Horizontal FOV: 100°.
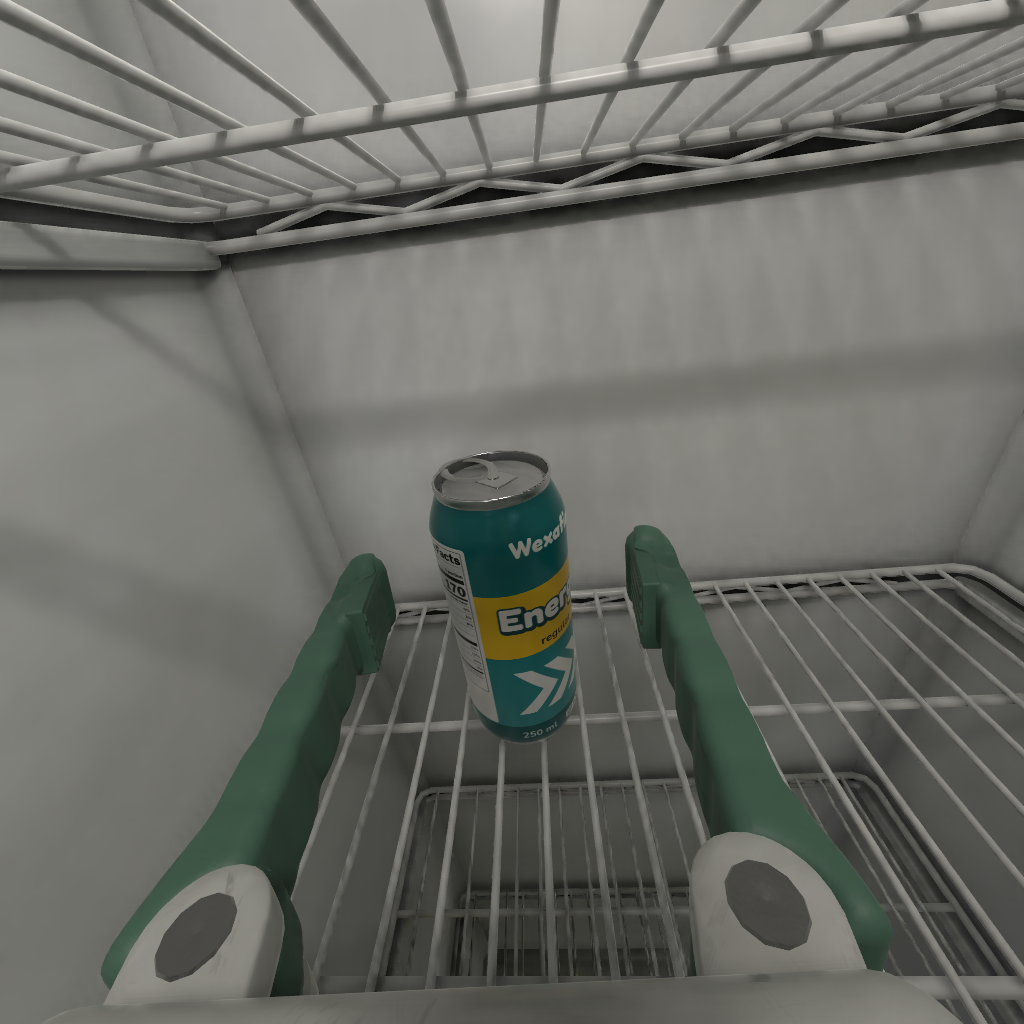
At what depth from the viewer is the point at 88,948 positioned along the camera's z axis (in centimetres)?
13.4

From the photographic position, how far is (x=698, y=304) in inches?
8.39

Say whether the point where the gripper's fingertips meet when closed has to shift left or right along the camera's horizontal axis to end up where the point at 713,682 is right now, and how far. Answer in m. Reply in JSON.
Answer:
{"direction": "right", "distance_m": 0.047}

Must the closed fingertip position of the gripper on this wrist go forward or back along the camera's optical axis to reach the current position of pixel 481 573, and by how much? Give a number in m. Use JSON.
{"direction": "back", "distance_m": 0.028}

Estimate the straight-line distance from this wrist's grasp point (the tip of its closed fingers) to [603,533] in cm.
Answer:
12.4

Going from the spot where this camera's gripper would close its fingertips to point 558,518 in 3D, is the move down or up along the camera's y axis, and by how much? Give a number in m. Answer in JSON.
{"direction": "up", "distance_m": 0.024}

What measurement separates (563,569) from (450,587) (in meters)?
0.04

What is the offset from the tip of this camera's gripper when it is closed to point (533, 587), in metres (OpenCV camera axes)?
(0.010, 0.000, -0.022)

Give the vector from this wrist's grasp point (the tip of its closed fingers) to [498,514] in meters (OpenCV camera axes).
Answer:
(-0.002, -0.026, -0.035)

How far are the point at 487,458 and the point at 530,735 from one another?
125 millimetres

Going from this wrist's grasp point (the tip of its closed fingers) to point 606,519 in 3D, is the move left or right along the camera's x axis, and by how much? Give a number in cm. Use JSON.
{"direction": "right", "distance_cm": 6.3}

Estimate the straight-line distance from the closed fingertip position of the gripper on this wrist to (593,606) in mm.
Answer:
144

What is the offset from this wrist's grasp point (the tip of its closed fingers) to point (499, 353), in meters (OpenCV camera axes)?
(-0.005, -0.112, 0.052)

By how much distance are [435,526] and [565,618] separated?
2.60 inches

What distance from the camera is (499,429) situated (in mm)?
248

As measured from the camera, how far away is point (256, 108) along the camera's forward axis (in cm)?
18.1

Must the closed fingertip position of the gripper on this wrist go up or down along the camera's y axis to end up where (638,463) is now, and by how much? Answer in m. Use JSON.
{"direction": "up", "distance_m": 0.056}

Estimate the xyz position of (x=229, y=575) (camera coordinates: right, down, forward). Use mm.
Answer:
(-137, 31, 206)

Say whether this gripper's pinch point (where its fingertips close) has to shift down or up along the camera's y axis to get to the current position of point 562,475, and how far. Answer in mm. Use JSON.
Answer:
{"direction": "up", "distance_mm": 49}

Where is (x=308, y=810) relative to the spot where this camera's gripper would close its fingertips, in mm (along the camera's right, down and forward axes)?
(-42, 38, -82)
